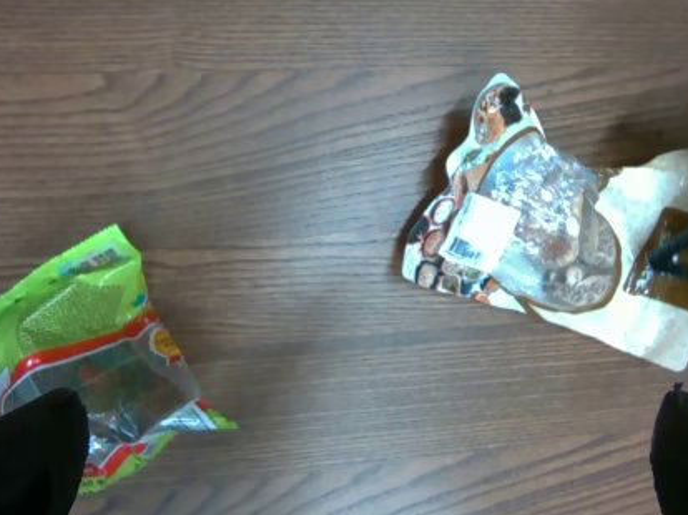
Operator: From where this photo was taken, how far away is the packet near <535, 236>?
1. 36.5 centimetres 2. 61.2 centimetres 3. 21.8 centimetres 4. 102.5 centimetres
Robot: 1
Operator: From where this photo was taken, how far away is the snack bag near <70, 334>?
1. 15.5 centimetres 2. 30.8 centimetres 3. 7.8 centimetres
Robot: 2
Operator: From where this photo was taken, how far away is the white barcode label near <484, 223>?
1. 19.1 centimetres 2. 36.3 centimetres
Robot: 2
Operator: Does the white barcode label near <484, 223> measure wider than 8 centimetres across?
1. No 2. Yes
Robot: 1
